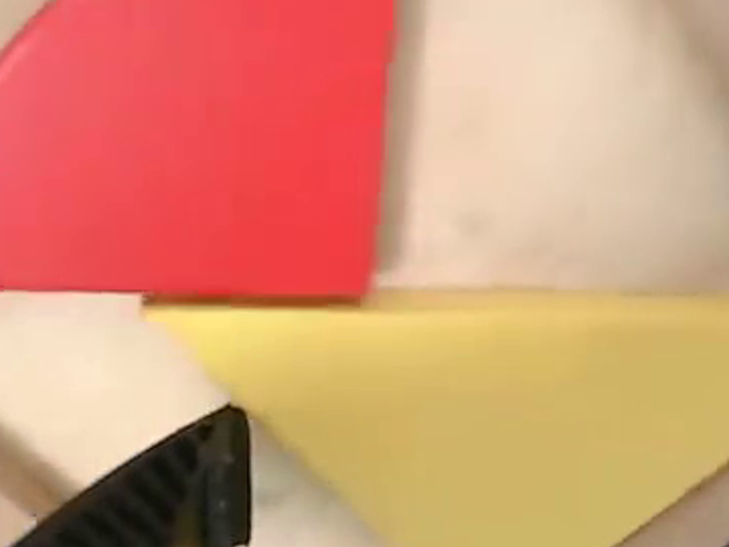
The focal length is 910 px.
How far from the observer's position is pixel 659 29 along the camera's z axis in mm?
113

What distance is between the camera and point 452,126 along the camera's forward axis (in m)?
0.115

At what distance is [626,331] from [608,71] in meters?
0.033

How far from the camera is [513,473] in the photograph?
0.125 meters

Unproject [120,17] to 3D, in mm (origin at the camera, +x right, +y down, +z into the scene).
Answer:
(-27, -28, 99)

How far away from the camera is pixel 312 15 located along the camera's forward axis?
0.332ft

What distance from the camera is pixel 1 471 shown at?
0.119m

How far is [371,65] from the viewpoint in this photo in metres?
0.104

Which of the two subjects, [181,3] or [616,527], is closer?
[181,3]

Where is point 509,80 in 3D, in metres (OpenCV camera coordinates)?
(0.018, -0.024, 0.114)

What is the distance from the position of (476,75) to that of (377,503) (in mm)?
59

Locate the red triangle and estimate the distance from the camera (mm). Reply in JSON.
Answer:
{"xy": [197, 108], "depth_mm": 104}

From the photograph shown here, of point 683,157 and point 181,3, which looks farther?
point 683,157

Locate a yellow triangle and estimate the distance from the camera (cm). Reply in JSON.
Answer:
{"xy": [537, 432], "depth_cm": 12.3}

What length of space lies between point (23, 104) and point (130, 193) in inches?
0.60

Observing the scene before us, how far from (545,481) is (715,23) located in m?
0.062

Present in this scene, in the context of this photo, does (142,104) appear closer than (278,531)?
Yes

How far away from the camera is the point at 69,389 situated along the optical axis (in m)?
0.122

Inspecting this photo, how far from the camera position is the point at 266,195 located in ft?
0.354
